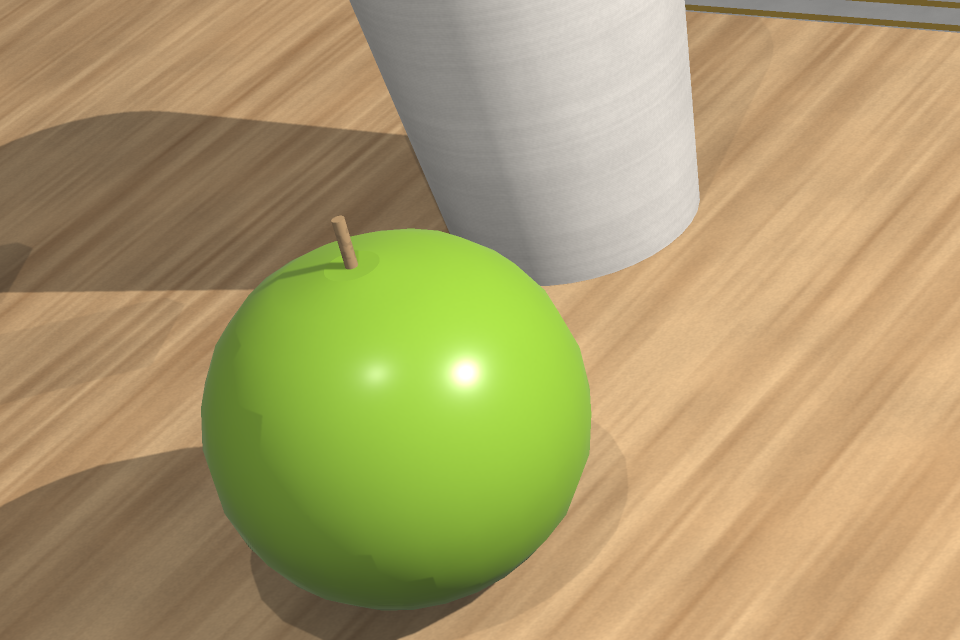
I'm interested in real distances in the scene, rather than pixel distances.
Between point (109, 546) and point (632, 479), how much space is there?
112mm

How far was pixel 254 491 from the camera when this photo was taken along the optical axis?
50.7 centimetres

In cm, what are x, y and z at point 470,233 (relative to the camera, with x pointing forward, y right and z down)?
(63.3, -0.2, -2.0)

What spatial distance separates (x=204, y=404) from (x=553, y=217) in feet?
0.408

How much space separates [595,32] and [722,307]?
0.219 feet

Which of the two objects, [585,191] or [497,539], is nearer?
[497,539]

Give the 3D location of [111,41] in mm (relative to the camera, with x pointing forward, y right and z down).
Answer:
(814, -109, -82)

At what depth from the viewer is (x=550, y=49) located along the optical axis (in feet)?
1.943

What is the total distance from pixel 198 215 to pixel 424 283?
0.680ft

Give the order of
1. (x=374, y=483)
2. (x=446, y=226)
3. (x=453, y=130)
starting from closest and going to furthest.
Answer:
(x=374, y=483) → (x=453, y=130) → (x=446, y=226)

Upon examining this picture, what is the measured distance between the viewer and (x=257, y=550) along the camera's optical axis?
1.706 feet

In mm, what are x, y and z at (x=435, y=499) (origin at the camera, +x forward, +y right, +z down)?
(497, -8, 32)

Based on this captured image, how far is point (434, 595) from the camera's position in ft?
1.688

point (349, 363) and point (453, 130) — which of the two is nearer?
point (349, 363)

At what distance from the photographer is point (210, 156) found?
2.400 feet

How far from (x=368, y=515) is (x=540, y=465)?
34mm

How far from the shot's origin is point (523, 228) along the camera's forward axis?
622 mm

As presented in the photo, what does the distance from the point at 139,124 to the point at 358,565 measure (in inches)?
11.09

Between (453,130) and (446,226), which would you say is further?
(446,226)

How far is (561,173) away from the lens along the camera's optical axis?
611 millimetres

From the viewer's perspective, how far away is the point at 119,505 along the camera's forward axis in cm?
59.4

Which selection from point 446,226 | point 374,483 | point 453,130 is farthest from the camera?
point 446,226

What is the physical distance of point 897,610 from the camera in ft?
1.645
